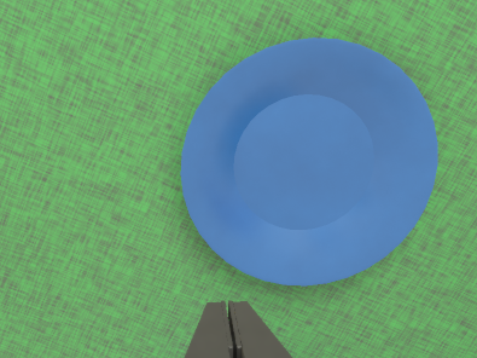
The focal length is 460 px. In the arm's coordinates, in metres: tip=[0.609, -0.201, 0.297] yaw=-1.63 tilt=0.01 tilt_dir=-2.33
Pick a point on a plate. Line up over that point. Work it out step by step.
Plate: at (309, 161)
Where the gripper would land: (194, 139)
Gap right in the image ≈ 0.092 m
Gap up in the image ≈ -0.024 m
Image right, in the arm's axes = (cos(yaw), sin(yaw)) = (cos(-1.63), sin(-1.63)) = (-0.059, -0.998)
Image up, in the arm's axes = (-sin(yaw), cos(yaw)) = (0.998, -0.059)
Move = gap right × image right + gap up × image up = 0.092 × (-0.059, -0.998) + (-0.024) × (0.998, -0.059) = (-0.029, -0.090) m
Target = tip + move = (0.609, -0.201) + (-0.029, -0.090) = (0.580, -0.291) m
Distance to move = √((-0.029)² + (-0.090)²) = 0.095 m
Lined up to begin with (within 0.02 m)? 0.095 ≥ 0.02, so no
